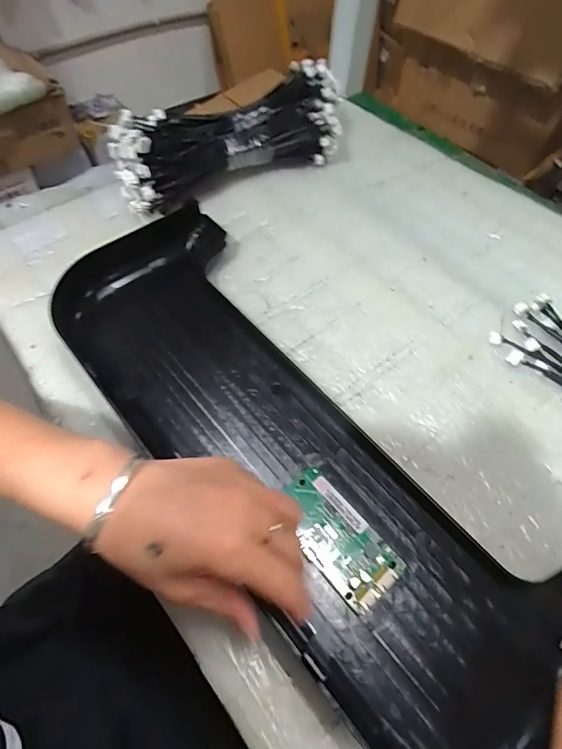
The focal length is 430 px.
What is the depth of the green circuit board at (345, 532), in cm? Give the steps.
Edge pixels: (286, 487), (384, 593)
Physical size ≈ 10.2 cm
Size in pixels = √((384 - 286)² + (593 - 487)²) = 144 px
Depth = focal length · physical size / size in pixels = 430 · 10.2 / 144 = 30.5 cm
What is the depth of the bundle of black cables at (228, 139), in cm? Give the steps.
Edge pixels: (113, 165), (339, 101)
Physical size ≈ 27.9 cm
Size in pixels = √((339 - 113)² + (165 - 101)²) = 235 px
Depth = focal length · physical size / size in pixels = 430 · 27.9 / 235 = 51.1 cm
